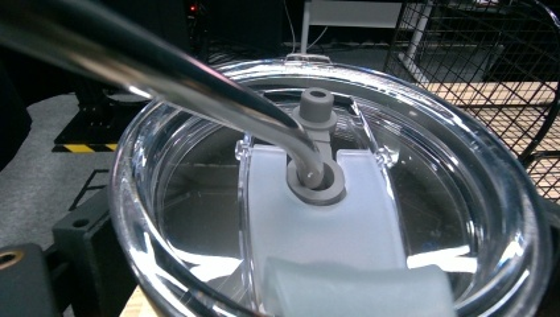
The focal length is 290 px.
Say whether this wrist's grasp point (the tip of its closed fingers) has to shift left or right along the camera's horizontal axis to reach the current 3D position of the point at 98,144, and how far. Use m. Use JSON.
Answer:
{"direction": "left", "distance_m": 0.783}

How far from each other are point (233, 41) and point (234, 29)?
0.269 ft

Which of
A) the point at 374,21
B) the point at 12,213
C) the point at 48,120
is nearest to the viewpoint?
the point at 12,213

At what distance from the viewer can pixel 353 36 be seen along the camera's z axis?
7.075 ft

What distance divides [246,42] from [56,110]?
1.128 meters

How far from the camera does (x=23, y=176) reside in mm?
1095

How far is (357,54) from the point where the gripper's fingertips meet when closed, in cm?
222.2

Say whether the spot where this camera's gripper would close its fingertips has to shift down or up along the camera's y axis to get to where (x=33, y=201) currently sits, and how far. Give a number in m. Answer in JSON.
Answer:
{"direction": "down", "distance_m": 0.144}

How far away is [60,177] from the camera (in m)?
1.095

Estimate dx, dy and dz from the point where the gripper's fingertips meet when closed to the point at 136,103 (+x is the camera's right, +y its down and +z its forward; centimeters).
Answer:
(-73.3, -28.6, 132.6)

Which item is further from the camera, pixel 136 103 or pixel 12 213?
pixel 136 103

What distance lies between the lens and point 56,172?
111.4cm

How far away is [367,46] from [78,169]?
2.068 m

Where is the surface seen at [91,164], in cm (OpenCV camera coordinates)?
(-76.2, 2.3, 115.2)

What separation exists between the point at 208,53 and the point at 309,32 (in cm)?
71.1

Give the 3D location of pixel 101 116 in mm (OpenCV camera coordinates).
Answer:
(-815, -191, 1297)

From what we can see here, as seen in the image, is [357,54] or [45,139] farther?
[357,54]

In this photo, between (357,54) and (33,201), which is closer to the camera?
(33,201)

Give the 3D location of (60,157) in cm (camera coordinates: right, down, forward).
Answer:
(-91.1, -0.4, 117.7)

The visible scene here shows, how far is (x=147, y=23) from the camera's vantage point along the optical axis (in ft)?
4.673

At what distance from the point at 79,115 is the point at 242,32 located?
104.9cm

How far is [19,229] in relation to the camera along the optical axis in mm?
922

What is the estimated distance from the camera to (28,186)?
3.462 feet

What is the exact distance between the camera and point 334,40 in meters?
2.122

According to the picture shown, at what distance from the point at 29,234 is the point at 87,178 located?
9.96 inches

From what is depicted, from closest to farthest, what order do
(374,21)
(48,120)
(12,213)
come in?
(12,213) < (48,120) < (374,21)

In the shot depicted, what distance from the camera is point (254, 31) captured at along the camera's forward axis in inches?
69.85
